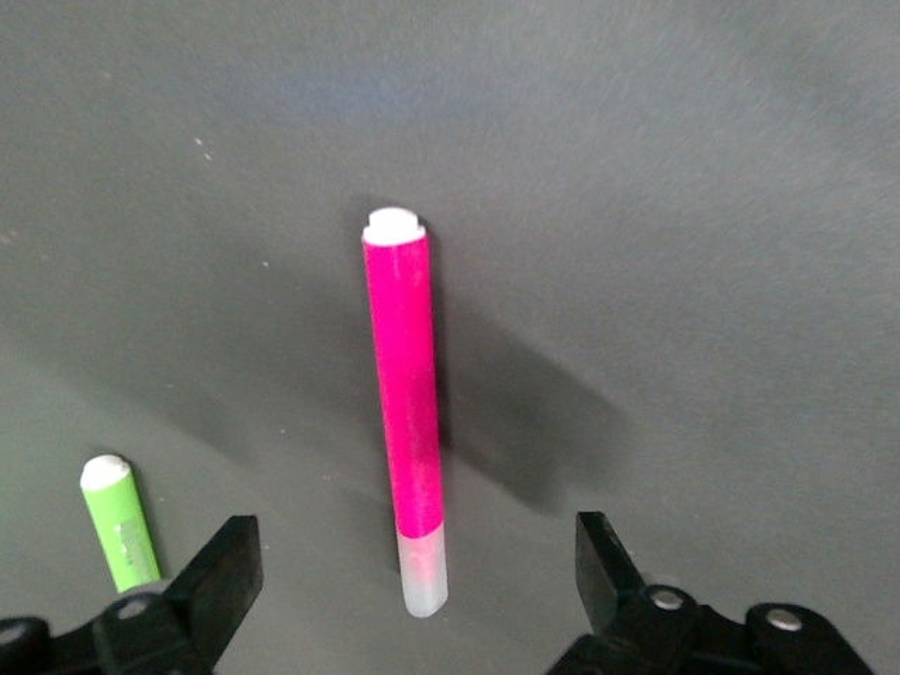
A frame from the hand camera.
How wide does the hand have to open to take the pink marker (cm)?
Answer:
1.5 cm.
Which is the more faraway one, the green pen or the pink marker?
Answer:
The green pen.
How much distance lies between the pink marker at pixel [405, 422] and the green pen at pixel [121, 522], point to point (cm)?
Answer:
13.5 cm.
